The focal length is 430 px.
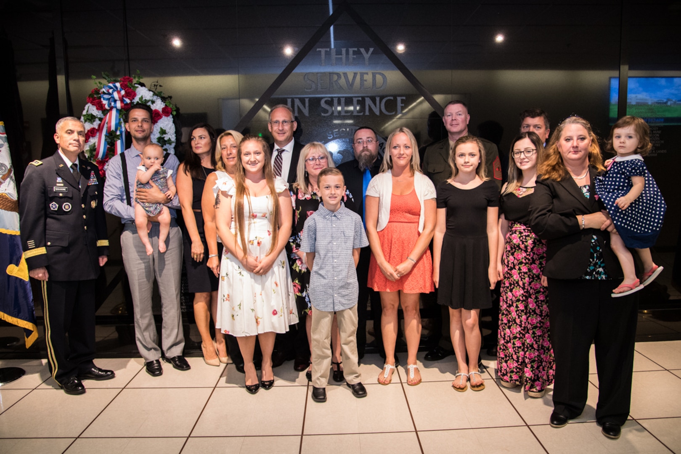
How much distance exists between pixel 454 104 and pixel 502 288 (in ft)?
4.87

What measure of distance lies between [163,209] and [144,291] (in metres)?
0.67

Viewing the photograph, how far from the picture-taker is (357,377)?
3.01m

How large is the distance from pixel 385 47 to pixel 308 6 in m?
0.79

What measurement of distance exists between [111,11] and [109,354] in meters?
3.06

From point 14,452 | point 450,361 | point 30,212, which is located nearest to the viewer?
point 14,452

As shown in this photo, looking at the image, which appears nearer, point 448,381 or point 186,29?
point 448,381

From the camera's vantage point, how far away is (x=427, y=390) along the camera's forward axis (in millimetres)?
3047

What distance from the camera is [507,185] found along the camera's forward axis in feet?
9.94

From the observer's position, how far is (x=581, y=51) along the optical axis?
404 cm

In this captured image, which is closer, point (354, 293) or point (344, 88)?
point (354, 293)

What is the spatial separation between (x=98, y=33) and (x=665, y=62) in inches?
205

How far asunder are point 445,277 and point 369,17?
250cm

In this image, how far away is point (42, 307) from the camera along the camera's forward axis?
3662mm

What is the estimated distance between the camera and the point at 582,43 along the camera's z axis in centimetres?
403

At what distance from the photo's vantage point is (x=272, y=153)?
3621 mm

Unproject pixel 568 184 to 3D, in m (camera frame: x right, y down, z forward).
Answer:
(1.32, -0.24, 2.52)

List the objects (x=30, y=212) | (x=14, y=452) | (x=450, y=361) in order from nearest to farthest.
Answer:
(x=14, y=452)
(x=30, y=212)
(x=450, y=361)

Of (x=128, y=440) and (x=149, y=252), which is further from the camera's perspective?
(x=149, y=252)

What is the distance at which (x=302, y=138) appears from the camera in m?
4.01

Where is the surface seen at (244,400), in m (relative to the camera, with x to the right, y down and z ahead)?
(-0.65, 1.18, 2.96)

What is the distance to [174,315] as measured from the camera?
347 cm

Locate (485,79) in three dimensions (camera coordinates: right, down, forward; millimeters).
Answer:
(1336, -1361, 4012)
